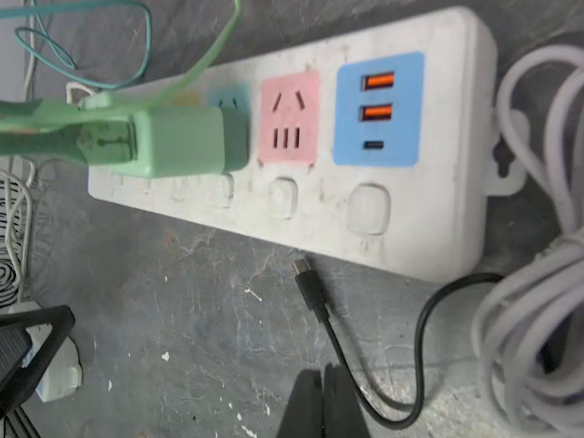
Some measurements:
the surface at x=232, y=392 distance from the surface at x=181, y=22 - 0.237m
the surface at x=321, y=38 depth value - 0.164m
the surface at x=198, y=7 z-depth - 0.238m
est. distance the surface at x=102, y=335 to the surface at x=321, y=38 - 0.341m
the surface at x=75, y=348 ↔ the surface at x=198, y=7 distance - 0.369m
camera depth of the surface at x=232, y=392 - 0.227m
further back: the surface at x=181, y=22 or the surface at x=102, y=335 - The surface at x=102, y=335
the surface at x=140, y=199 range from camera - 0.238m
